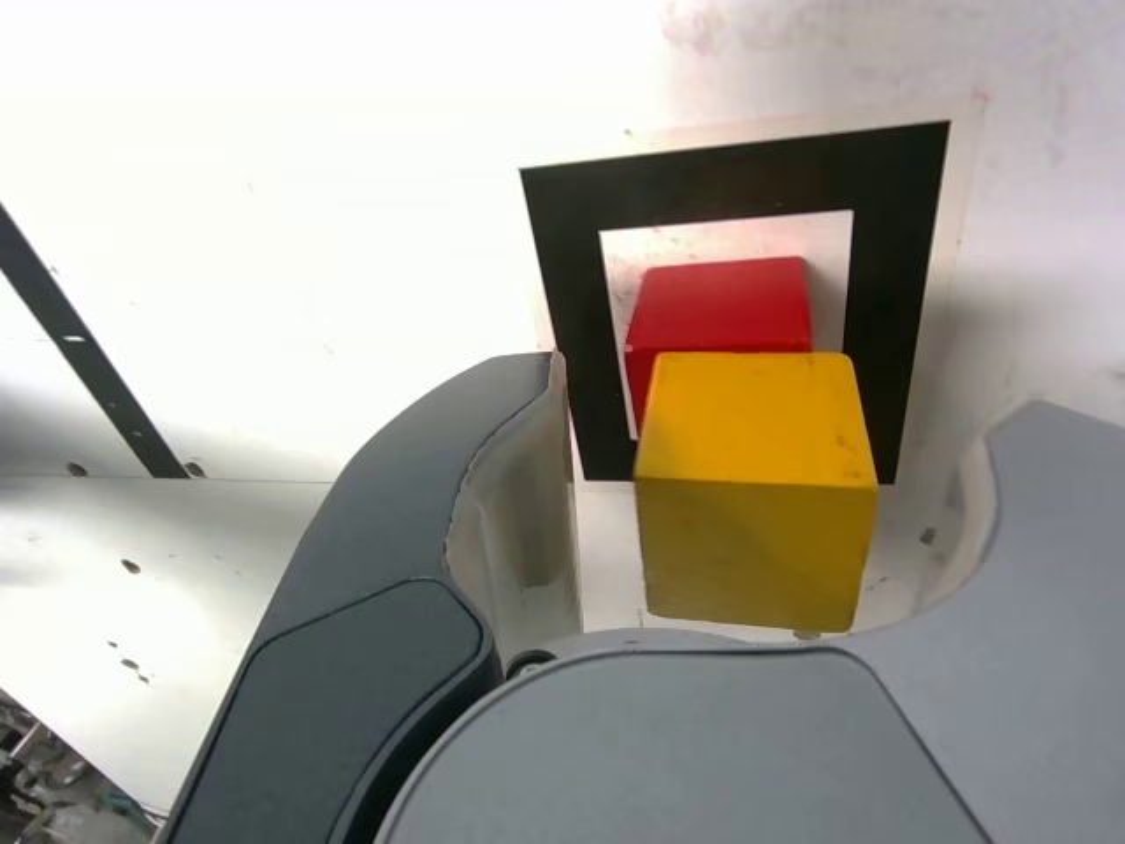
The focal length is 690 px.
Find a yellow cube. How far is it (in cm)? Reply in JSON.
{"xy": [756, 466], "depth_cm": 11.8}
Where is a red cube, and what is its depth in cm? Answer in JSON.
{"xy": [732, 306], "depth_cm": 15.8}
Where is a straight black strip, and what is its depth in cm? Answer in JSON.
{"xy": [108, 391], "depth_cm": 26.0}
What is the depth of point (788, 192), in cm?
16.1
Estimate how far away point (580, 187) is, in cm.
17.1
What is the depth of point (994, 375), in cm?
17.8
